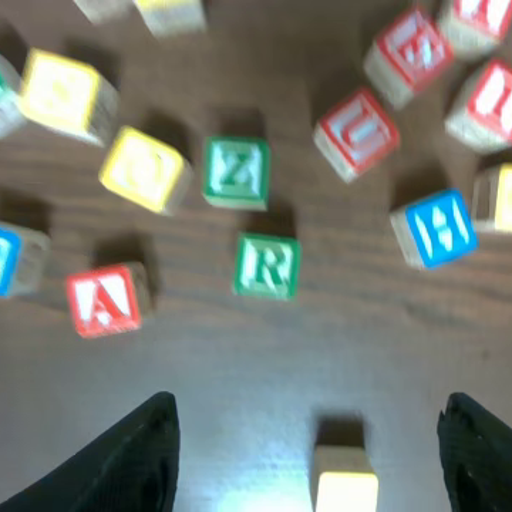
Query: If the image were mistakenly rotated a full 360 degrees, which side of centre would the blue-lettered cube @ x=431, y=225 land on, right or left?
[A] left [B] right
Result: B
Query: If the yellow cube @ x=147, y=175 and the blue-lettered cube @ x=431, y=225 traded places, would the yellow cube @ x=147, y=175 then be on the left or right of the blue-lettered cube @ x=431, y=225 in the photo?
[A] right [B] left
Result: A
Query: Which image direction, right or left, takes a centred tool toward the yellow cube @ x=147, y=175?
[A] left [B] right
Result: A
